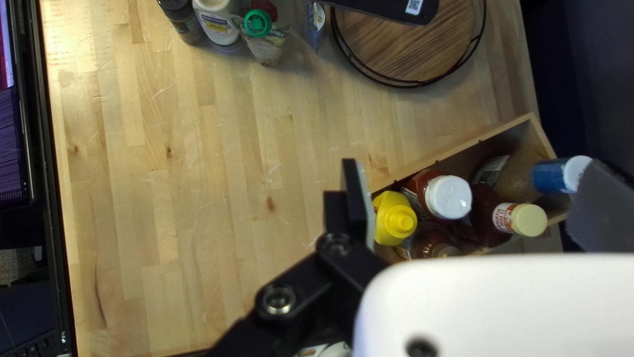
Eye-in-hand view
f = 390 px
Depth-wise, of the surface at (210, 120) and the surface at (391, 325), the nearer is the surface at (391, 325).
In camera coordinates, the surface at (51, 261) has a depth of 0.56 m.
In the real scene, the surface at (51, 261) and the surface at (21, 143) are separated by 0.18 m, point to point.
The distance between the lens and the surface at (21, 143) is 0.55 m.
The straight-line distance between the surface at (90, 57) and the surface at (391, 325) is 0.65 m.
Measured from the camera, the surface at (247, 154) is 0.59 m away.
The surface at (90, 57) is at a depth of 0.58 m.
